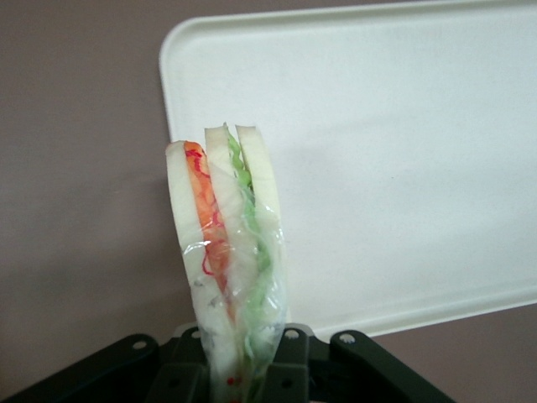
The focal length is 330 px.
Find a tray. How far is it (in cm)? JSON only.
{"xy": [403, 150], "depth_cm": 27.8}
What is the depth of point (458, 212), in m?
0.288
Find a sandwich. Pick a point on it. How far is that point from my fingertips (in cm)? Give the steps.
Where the fingertips would meet: at (246, 310), depth ≈ 16.3 cm
Sandwich: at (231, 261), depth ≈ 11.7 cm
Ahead = object depth - fingertip depth = 11.7 - 16.3 = -4.6 cm
Right of the fingertips ≈ -0.2 cm
Down from the fingertips ≈ -3.2 cm
Total distance = √(ahead² + right² + down²) = √((-4.6)² + (-0.2)² + (-3.2)²) = 5.6 cm
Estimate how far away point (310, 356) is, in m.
0.108
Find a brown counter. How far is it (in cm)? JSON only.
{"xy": [75, 210], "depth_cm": 24.7}
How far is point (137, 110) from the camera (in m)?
0.248
